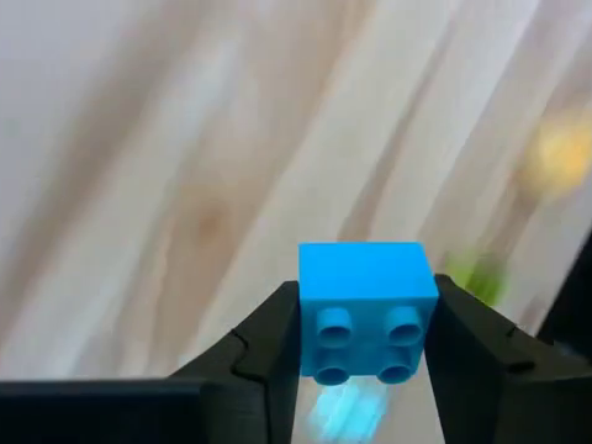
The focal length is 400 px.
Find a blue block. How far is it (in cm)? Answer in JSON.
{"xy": [368, 307], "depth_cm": 8.7}
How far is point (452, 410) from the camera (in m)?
0.078
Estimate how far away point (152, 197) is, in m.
0.176
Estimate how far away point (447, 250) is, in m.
0.245
